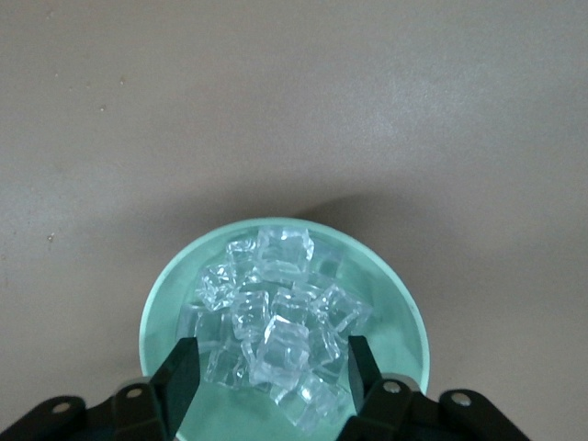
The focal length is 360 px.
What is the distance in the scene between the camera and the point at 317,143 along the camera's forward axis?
0.198m

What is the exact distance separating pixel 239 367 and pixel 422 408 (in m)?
0.117

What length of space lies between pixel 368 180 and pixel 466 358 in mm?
121

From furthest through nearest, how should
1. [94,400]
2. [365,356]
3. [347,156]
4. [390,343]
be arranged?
[94,400]
[347,156]
[390,343]
[365,356]

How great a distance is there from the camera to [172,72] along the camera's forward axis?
20.0 centimetres

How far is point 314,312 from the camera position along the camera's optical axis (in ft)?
0.603

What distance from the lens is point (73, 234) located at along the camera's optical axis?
0.224 m

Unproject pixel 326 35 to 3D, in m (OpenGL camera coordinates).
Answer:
(0.016, 0.099, -0.188)

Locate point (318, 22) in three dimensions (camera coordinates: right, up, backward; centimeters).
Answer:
(1.2, 10.6, -18.8)

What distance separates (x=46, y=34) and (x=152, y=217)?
0.399ft

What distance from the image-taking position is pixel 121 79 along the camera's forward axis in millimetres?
204

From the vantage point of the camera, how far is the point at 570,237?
0.191 meters

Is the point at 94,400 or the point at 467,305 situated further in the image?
the point at 94,400

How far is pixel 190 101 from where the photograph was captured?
0.662 feet

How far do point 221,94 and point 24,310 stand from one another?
0.196 meters

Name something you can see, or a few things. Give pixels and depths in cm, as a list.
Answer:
- bowl [171,289]: 17.3 cm

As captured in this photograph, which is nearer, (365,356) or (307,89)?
(365,356)

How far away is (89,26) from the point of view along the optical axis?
0.661 ft
